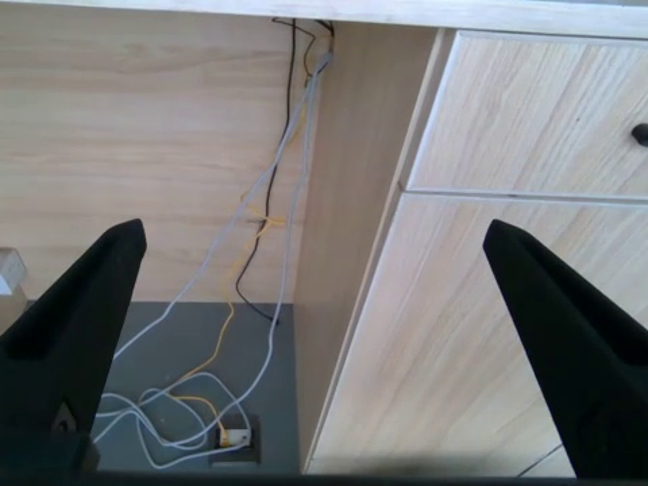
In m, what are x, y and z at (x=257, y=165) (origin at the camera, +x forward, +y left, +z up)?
(0.929, 0.141, 0.158)

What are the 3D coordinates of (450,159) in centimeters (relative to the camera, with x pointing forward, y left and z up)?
(39.2, -10.6, 6.9)

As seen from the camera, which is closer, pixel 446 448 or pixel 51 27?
pixel 51 27

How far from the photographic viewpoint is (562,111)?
36.3cm

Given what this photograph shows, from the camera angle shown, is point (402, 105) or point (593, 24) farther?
point (402, 105)

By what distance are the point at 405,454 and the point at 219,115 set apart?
2.370 feet

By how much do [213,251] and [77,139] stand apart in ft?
1.32

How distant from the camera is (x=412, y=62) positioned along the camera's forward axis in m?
0.36

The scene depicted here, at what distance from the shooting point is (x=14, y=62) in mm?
744

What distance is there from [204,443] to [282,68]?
831 mm

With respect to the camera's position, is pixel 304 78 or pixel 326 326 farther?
pixel 304 78

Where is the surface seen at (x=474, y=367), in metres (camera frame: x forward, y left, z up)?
(0.622, -0.203, -0.172)

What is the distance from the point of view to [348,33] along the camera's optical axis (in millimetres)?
604

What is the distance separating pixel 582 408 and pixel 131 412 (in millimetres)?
1131

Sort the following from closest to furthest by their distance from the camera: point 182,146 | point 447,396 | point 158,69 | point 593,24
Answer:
point 593,24 → point 447,396 → point 158,69 → point 182,146

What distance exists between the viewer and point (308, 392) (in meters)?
0.89

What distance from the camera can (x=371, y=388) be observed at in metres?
0.64

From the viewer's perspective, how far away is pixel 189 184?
95.5 cm

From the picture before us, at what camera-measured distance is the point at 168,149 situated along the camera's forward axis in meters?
0.89

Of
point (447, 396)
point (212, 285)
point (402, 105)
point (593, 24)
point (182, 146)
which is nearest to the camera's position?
point (593, 24)

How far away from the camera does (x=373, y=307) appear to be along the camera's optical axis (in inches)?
20.15

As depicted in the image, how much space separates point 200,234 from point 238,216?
4.47 inches

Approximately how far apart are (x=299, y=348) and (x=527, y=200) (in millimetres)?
774
